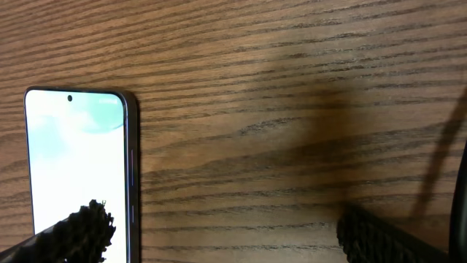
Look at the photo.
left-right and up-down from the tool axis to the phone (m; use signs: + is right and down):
[-0.079, -0.024]
